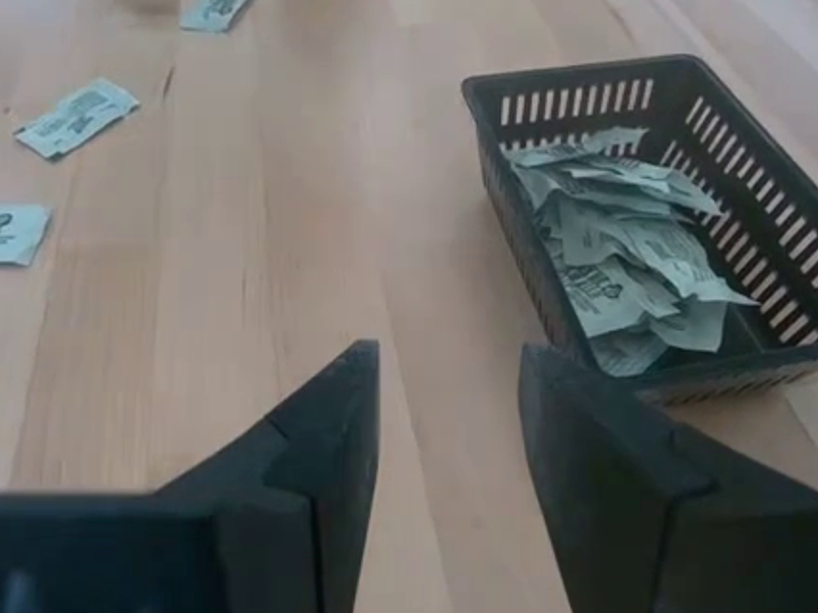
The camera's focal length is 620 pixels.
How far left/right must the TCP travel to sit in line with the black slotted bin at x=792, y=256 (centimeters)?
right 14.0
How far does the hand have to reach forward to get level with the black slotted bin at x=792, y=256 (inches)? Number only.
5.0
